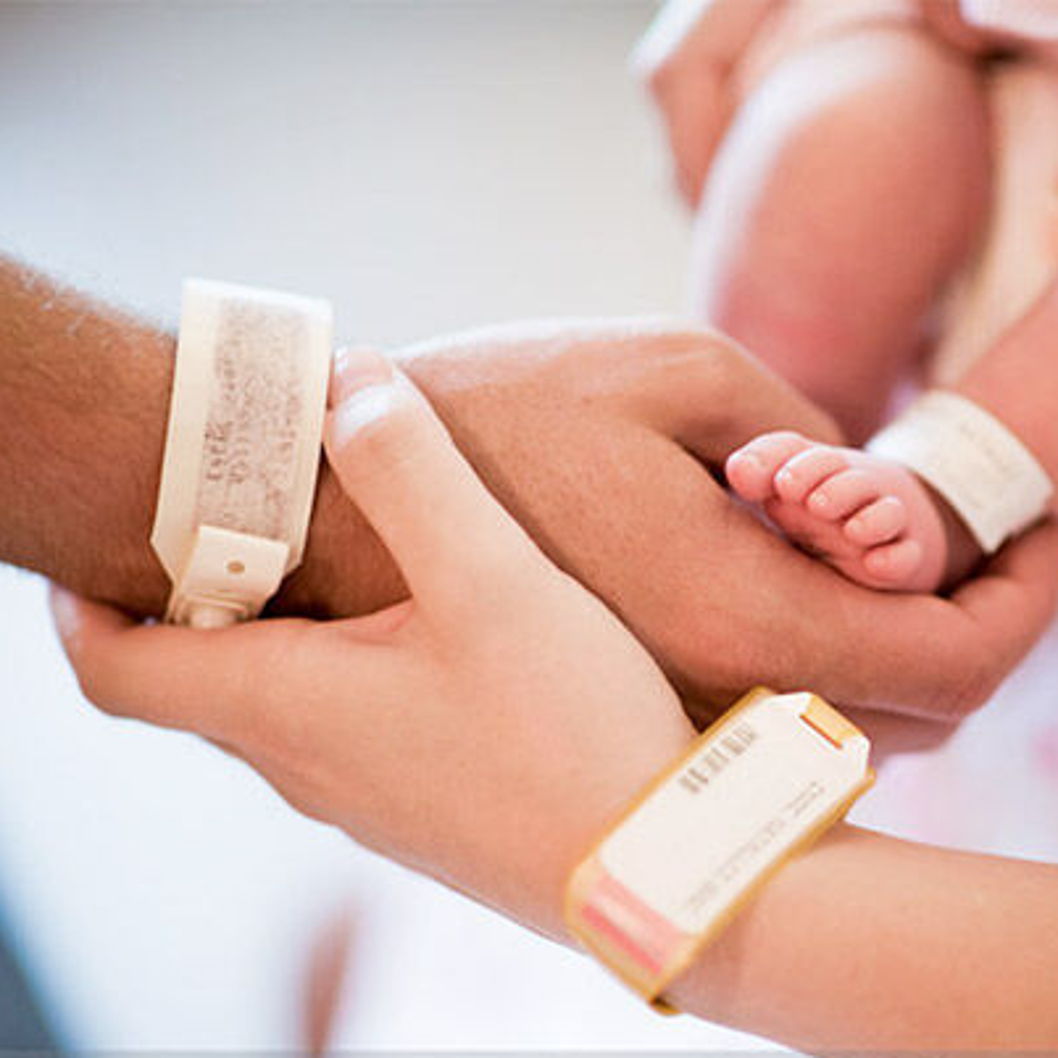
the yellow hospital bracelet @ (714, 835) camera range (inches): 12.6
the white hospital bracelet @ (240, 448) camera range (inches): 13.7
the point at (14, 919) distance from lens (inches): 18.2
distance from the yellow hospital bracelet @ (714, 835) to the white hospital bracelet @ (240, 448) (inches): 4.6
depth to the point at (727, 85) (inches): 19.2
proximity winner the point at (469, 622) vs the point at (943, 248): point at (469, 622)
d(the point at (14, 919), the point at (727, 85)) (inches): 11.2
